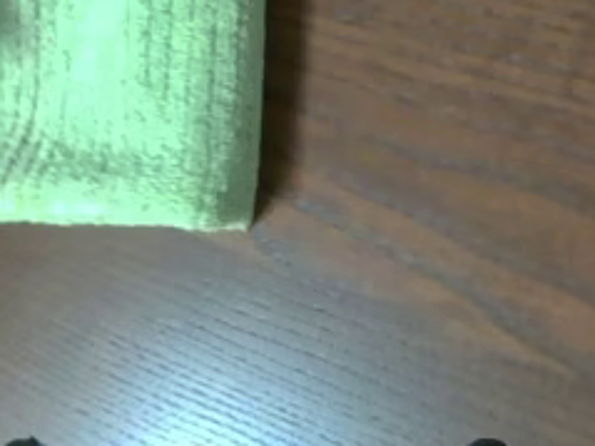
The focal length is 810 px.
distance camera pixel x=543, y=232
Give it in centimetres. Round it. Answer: 26 cm.
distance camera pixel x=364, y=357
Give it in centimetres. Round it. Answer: 28 cm.
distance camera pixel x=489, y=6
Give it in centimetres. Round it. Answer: 27 cm.
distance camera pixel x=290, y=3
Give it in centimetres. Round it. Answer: 29 cm.
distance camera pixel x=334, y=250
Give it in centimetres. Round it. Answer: 29 cm.
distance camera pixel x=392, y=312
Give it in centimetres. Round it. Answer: 28 cm.
